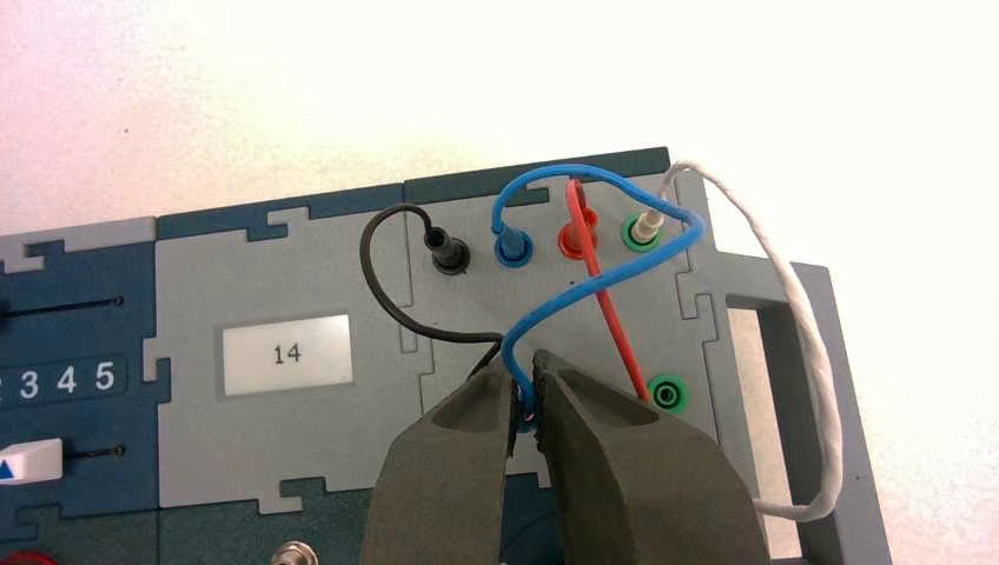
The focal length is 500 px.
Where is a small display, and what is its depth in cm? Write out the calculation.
Position in the image: (282, 356)
Opposite edges: (224, 361), (350, 348)
Span in pixels = sqrt((350 - 224)^2 + (361 - 348)^2) = 127 px
Physical span ≈ 4.8 cm
Distance from the camera = focal length * physical span / span in pixels = 500 * 4.8 / 127 = 18.9 cm
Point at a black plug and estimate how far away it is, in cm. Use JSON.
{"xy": [449, 250], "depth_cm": 16.5}
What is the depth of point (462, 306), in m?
0.18
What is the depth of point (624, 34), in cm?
25.5
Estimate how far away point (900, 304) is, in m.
0.22
